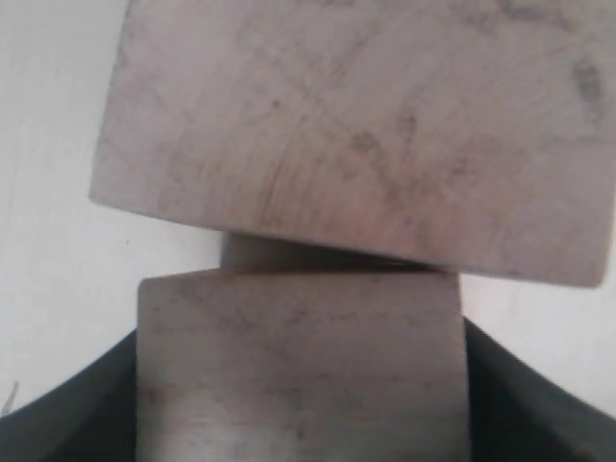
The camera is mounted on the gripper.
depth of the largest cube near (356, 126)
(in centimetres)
7.1 cm
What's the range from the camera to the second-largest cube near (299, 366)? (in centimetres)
7.9 cm
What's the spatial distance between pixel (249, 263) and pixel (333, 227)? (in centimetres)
7.9 cm
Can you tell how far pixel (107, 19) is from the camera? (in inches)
6.0 in
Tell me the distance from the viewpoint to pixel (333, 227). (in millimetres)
71 mm
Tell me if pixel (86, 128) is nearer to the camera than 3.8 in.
nope
